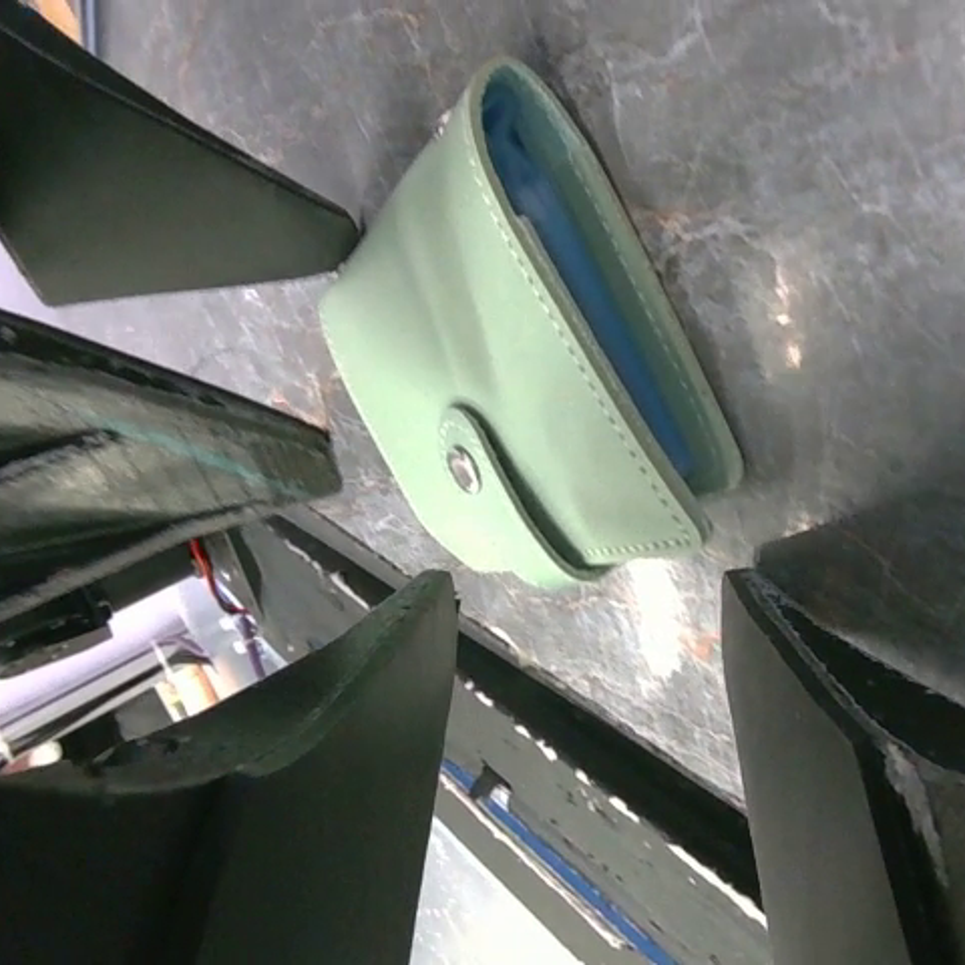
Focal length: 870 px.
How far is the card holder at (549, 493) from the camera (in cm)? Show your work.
Physical size ≈ 7.7 cm
Edges: (416, 160), (617, 563)
Size in the image = √((617 − 416)² + (563 − 160)²) = 450 px
Distance from the camera = focal length × physical size / size in the image = 870 × 7.7 / 450 = 14.9 cm
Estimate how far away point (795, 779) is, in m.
0.095
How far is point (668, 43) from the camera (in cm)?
11.3
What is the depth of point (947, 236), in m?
0.096
